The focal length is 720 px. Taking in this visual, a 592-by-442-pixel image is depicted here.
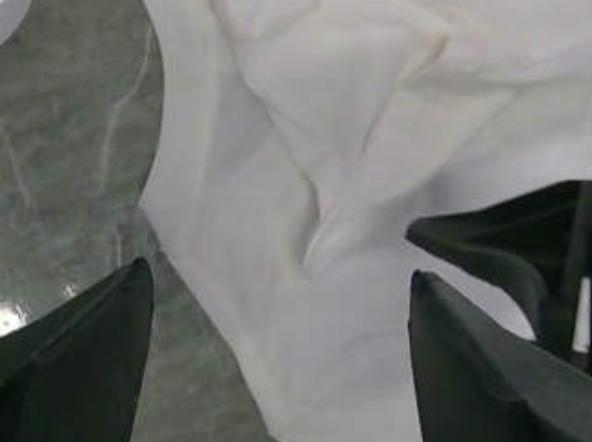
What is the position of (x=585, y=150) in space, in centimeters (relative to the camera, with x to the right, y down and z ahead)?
(19.4, -4.8, 47.9)

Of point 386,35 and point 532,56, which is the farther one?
point 532,56

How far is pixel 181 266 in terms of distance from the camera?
1.240 ft

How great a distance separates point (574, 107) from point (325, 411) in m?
0.25

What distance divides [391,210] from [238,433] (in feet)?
0.51

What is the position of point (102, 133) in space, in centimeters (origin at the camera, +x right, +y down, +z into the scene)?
(-9.4, -4.3, 35.2)

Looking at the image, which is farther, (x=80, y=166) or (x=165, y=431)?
(x=165, y=431)

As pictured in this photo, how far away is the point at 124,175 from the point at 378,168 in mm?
145

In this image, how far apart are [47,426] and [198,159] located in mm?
284

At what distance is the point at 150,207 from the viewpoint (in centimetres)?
36.6

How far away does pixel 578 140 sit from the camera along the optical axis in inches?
18.70

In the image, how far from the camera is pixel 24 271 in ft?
1.15

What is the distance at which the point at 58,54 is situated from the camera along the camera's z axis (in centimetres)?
33.7

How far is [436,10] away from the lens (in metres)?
0.41

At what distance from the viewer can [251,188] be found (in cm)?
38.7

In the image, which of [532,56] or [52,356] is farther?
[532,56]

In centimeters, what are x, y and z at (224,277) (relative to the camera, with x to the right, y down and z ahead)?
(-3.8, 3.0, 38.9)

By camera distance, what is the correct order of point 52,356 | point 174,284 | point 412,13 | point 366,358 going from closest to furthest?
point 52,356
point 174,284
point 412,13
point 366,358

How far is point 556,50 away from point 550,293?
27.9cm

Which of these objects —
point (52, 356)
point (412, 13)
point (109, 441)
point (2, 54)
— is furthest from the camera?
point (412, 13)

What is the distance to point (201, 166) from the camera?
1.223ft

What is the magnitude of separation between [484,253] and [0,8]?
0.617 feet

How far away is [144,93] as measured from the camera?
35.7cm
